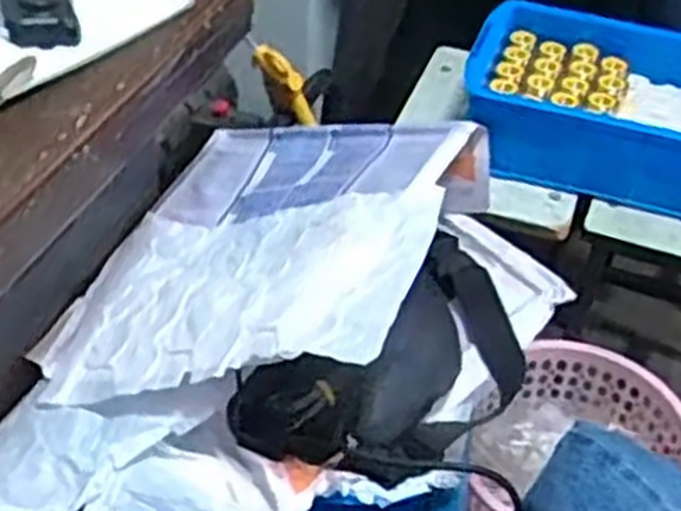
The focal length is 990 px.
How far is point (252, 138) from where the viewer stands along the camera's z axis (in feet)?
3.05

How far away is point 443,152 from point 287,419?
27.2 centimetres

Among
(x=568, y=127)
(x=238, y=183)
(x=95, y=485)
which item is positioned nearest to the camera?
(x=95, y=485)

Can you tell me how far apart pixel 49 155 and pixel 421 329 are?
0.998ft

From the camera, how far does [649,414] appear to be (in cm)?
114.0

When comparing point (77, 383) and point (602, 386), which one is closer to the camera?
point (77, 383)

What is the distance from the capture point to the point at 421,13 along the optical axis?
4.881 ft

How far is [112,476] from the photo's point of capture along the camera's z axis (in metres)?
0.68

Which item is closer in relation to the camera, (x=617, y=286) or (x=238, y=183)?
(x=238, y=183)

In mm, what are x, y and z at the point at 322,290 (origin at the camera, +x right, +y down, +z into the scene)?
(-12, 23, 656)

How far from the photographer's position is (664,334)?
4.969ft

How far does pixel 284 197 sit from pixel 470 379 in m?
0.22

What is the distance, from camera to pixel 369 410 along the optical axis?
2.293ft

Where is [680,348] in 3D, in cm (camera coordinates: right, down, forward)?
(53.2, 14.6, 151.6)

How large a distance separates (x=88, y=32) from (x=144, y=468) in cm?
30.7

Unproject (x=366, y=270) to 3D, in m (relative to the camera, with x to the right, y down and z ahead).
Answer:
(0.018, 0.010, 0.671)

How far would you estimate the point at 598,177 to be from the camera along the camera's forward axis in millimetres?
1090

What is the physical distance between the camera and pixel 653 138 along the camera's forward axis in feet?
3.39

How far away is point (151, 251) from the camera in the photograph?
0.83 meters

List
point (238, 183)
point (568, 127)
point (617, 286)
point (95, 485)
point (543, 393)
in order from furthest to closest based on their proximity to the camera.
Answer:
point (617, 286), point (543, 393), point (568, 127), point (238, 183), point (95, 485)

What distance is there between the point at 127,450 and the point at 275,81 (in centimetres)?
49.3

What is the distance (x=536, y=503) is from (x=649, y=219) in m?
0.53

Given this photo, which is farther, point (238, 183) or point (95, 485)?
point (238, 183)
